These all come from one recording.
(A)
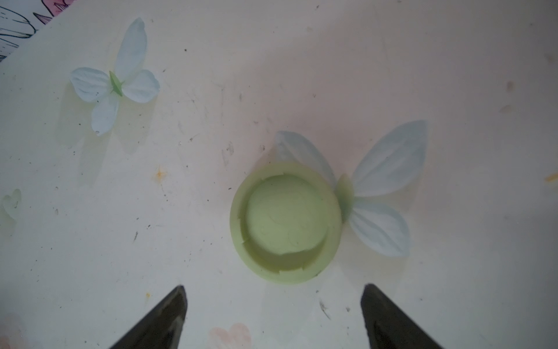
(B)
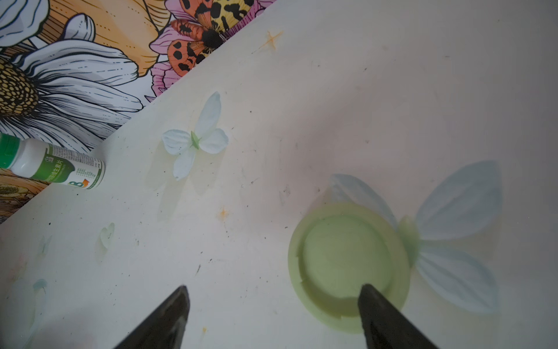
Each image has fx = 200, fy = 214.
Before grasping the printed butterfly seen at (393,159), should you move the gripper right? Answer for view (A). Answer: Yes.
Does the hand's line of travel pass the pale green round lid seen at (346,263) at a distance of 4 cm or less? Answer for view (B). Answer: No.
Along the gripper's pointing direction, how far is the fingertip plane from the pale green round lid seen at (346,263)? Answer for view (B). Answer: 4.1 cm.
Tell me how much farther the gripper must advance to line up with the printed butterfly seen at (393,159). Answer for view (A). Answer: 6.7 cm.
